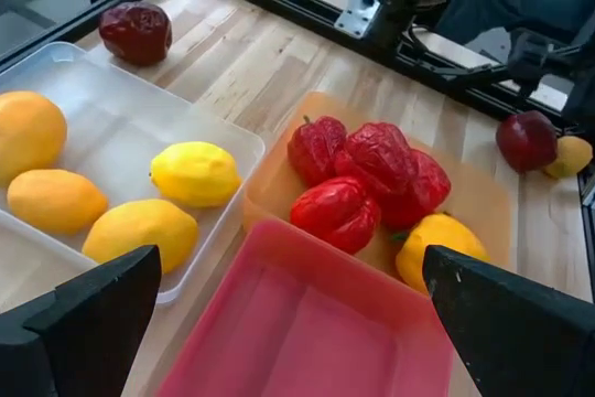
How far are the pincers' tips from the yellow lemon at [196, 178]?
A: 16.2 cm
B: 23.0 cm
B
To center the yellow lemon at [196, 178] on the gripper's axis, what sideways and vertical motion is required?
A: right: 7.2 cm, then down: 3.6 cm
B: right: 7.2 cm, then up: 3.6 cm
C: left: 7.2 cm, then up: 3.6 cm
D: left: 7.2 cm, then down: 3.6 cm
D
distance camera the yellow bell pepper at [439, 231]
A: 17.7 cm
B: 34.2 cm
B
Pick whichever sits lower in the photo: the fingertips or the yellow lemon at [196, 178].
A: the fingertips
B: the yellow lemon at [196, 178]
A
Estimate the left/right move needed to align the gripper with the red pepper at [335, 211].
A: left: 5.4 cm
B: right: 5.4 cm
B
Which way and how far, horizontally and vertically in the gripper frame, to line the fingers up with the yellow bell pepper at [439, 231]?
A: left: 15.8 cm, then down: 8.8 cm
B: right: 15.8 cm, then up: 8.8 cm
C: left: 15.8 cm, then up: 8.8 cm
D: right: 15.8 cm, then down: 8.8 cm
D
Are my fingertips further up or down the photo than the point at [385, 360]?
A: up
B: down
A
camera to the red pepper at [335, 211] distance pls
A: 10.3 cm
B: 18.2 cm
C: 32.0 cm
C
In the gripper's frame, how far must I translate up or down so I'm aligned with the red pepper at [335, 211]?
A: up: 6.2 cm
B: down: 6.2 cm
B
